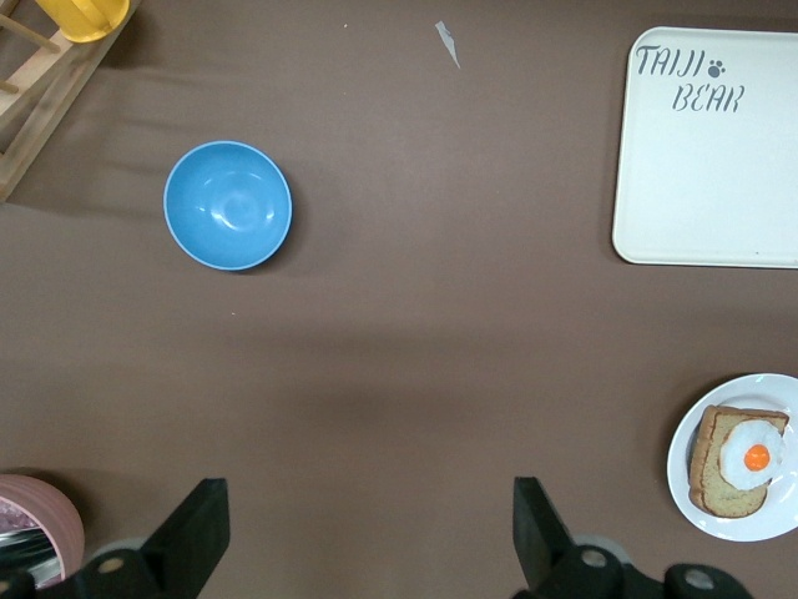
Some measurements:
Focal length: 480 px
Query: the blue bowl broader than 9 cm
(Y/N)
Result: Y
